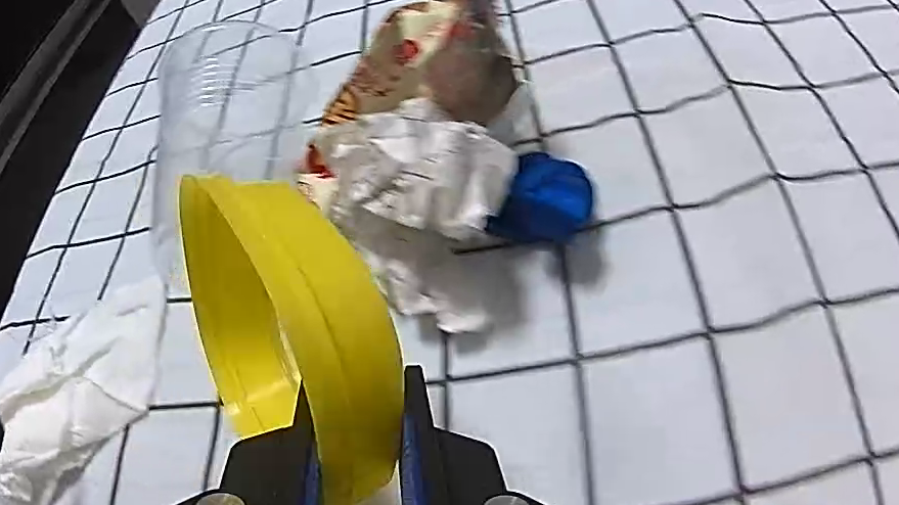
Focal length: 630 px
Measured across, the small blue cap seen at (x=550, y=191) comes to 2.4 cm.
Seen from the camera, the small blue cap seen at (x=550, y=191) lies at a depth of 17.2 cm.
